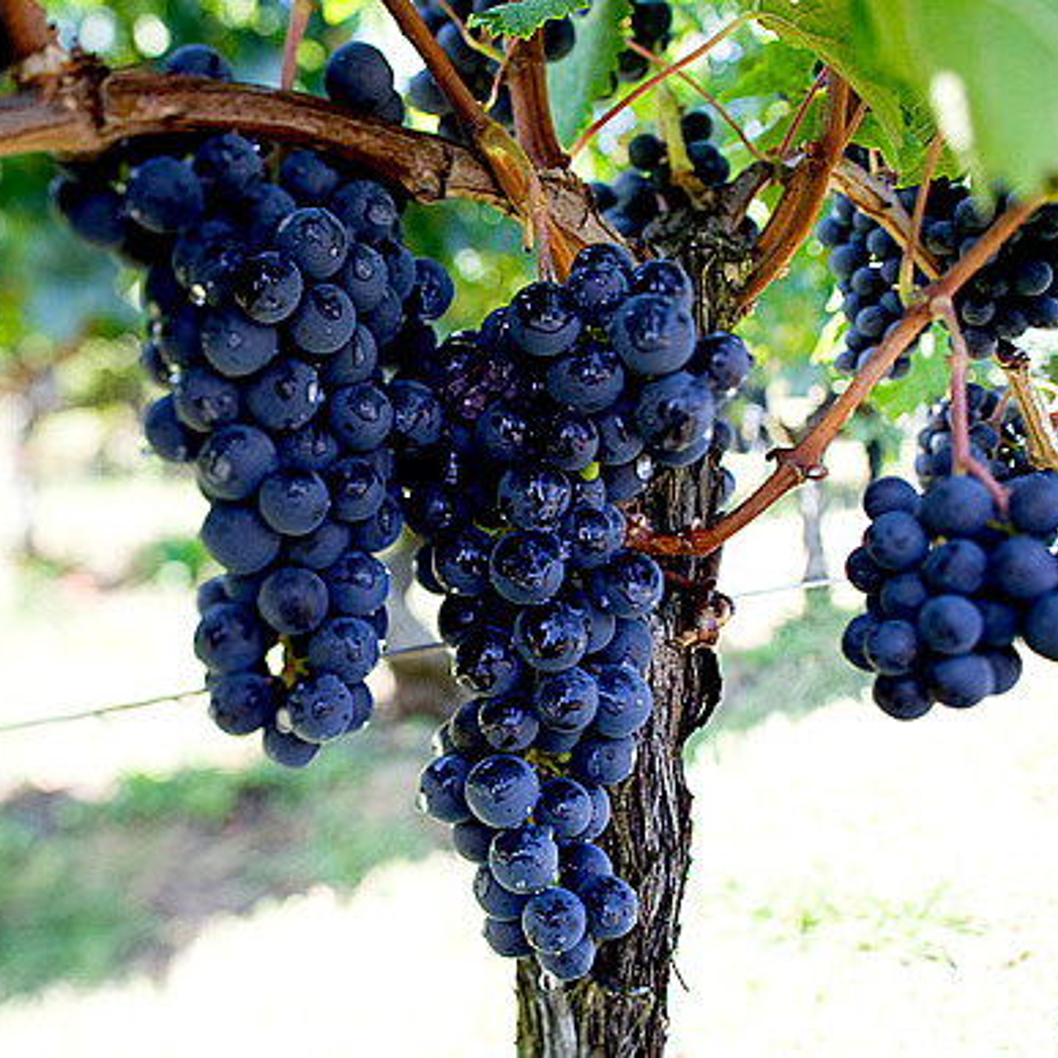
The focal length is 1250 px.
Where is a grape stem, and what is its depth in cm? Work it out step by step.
Pixel: (840, 408)
Endpoints: (687, 550), (1042, 200)
Size in pixels = sqrt((1042 - 687)**2 + (550 - 200)**2) = 499 px
Physical size ~ 13.6 cm
Distance from the camera = focal length * physical size / size in pixels = 1250 * 13.6 / 499 = 34.1 cm
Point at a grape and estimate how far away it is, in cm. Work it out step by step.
Pixel: (553, 553)
Endpoints: (520, 952), (586, 252)
Size in pixels = sqrt((586 - 520)**2 + (952 - 252)**2) = 703 px
Physical size ~ 18.8 cm
Distance from the camera = focal length * physical size / size in pixels = 1250 * 18.8 / 703 = 33.4 cm
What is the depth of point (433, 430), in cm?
32.9
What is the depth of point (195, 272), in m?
0.285
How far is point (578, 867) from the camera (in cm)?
35.5
